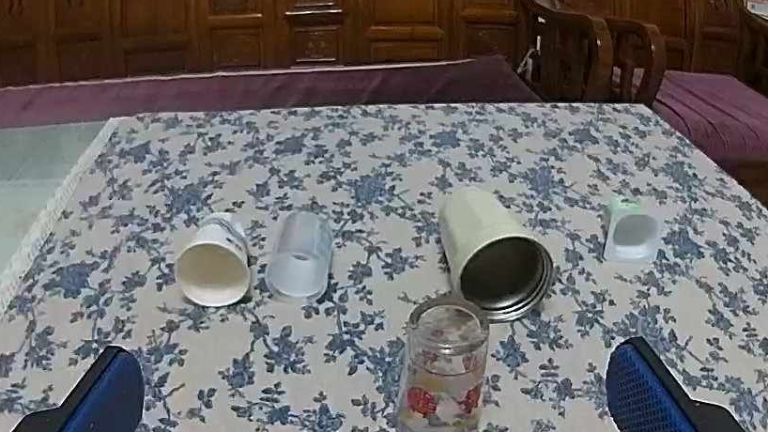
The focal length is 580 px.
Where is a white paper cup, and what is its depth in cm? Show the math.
Pixel: (213, 269)
Endpoints: (212, 214), (212, 306)
Size in pixels = 306 − 214 = 92 px
Actual size ≈ 9.0 cm
Depth = focal length × actual size / size in pixels = 580 × 9.0 / 92 = 56.7 cm
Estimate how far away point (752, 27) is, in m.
1.534
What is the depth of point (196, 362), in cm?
46.5
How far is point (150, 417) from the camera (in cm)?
40.5
